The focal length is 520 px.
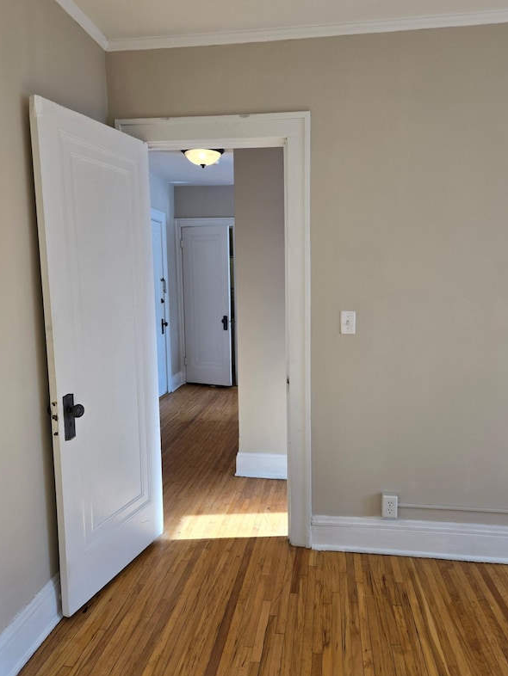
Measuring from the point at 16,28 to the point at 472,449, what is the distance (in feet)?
8.72

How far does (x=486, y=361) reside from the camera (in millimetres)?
2520

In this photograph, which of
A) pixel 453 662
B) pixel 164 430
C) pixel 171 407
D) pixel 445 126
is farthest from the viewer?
pixel 171 407

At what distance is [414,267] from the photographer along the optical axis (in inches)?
99.3

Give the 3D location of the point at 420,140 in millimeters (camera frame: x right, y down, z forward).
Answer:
(782, -927, 2453)

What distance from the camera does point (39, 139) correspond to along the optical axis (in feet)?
6.37

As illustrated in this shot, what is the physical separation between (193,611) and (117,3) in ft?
8.61

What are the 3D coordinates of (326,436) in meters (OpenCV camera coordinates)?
(0.38, 0.51, 2.68)

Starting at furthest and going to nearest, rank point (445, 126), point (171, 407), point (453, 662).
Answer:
point (171, 407) → point (445, 126) → point (453, 662)

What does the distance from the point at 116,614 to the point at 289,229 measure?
1.93 metres

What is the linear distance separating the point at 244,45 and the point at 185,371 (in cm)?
501

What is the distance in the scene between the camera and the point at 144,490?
106 inches

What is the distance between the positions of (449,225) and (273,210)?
4.63ft

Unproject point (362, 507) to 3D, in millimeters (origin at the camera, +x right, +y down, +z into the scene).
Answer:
(568, 883, 2694)

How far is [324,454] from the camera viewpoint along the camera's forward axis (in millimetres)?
2698

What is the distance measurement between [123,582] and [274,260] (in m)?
2.20

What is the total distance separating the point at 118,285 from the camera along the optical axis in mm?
2449

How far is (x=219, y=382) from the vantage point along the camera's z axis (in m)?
6.89

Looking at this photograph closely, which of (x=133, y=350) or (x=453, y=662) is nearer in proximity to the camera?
(x=453, y=662)

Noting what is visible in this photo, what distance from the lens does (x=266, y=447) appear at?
3.76 m

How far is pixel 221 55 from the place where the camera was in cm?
254

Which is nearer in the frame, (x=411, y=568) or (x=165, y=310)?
(x=411, y=568)

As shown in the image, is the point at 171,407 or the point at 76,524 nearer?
the point at 76,524
